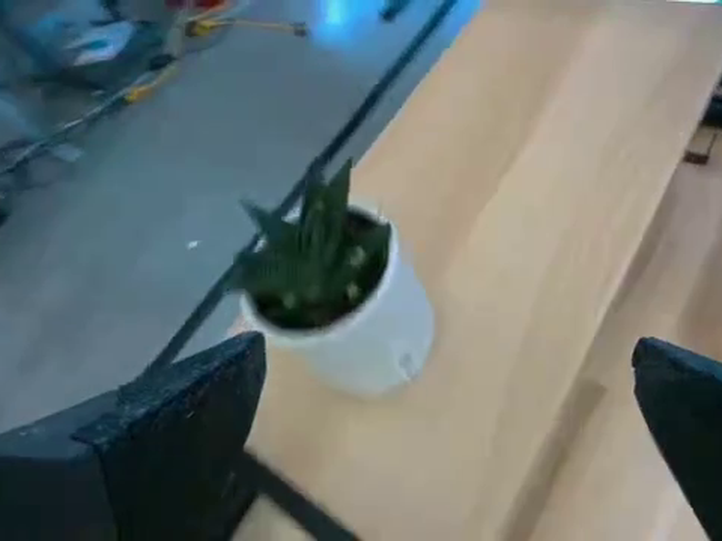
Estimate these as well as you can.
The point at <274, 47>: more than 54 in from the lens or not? yes
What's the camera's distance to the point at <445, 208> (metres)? ~0.331 m
